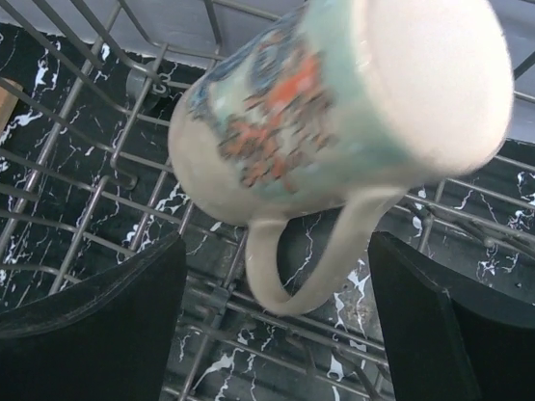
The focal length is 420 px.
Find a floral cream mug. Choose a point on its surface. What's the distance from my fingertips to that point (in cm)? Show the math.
Where the fingertips would meet: at (277, 241), depth ≈ 14.9 cm
Floral cream mug: at (327, 116), depth ≈ 10.5 cm
Forward = object depth - fingertip depth = 10.5 - 14.9 = -4.4 cm
Right of the fingertips ≈ 1.3 cm
Down from the fingertips ≈ -3.7 cm
Total distance = √(forward² + right² + down²) = √((-4.4)² + 1.3² + (-3.7)²) = 5.9 cm
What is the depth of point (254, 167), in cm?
13.4
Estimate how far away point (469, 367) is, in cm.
7.2
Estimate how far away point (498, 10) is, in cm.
19.3
